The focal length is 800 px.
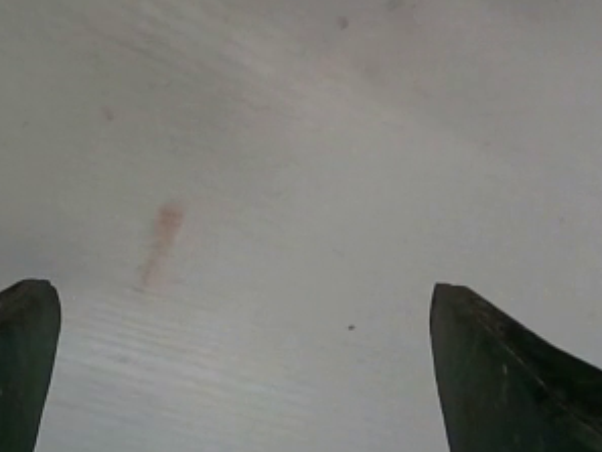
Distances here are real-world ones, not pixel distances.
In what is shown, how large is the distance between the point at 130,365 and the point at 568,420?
0.587ft

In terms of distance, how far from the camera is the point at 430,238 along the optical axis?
0.905 feet

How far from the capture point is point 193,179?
0.788 ft

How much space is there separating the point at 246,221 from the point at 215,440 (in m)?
0.072

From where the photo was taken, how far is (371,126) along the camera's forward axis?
0.855ft

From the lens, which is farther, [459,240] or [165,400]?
[459,240]

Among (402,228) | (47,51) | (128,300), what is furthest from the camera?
(402,228)

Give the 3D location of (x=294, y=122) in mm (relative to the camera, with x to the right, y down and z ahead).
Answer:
(-2, -32, 250)

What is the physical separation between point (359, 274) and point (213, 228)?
0.176 ft

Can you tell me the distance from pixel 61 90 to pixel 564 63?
0.175 m

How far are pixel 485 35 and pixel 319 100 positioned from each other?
0.065 m

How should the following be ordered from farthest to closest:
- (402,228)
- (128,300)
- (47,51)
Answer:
(402,228)
(128,300)
(47,51)

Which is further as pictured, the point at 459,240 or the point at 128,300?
the point at 459,240

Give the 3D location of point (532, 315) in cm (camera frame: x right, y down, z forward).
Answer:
(8.5, 3.3, 29.9)

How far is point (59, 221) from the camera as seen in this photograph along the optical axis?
0.227m

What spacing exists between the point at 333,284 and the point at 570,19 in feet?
0.416

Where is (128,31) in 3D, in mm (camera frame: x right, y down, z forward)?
(-49, -56, 225)

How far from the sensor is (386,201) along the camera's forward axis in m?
0.267

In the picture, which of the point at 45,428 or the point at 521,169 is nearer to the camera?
the point at 45,428

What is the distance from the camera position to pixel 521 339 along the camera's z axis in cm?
11.3

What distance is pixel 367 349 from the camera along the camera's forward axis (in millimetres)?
274

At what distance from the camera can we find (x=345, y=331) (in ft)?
0.884

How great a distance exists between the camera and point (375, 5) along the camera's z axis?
0.832 ft
